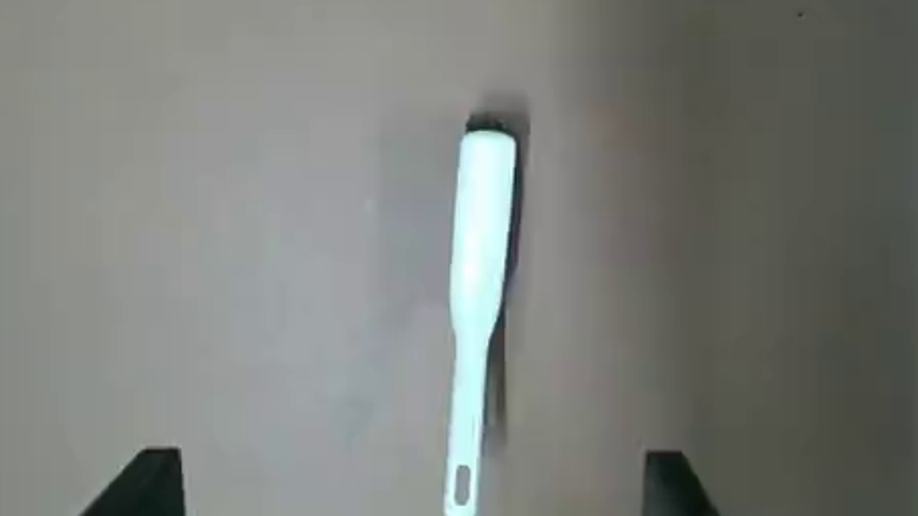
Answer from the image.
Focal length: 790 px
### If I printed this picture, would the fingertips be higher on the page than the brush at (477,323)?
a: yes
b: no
b

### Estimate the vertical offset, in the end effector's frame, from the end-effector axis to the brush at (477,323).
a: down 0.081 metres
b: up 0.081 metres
a

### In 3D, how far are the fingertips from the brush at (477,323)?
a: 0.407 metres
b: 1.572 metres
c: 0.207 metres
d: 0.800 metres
a

